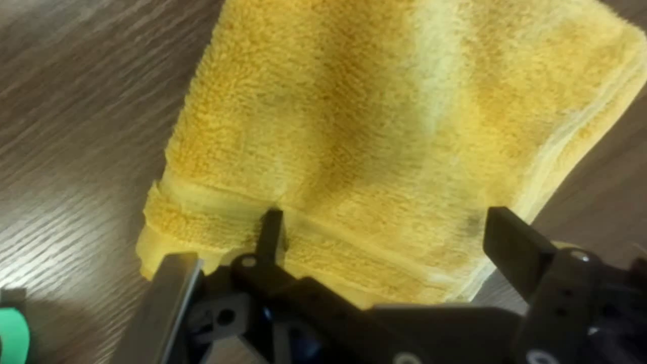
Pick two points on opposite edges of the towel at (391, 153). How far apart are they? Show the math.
Physical span ~ 17.7 cm
Edges: (165, 153), (585, 153)
Span in pixels = 585 - 165 = 420 px
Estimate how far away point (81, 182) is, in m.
0.143
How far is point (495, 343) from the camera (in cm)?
7.9
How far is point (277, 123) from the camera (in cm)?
13.7
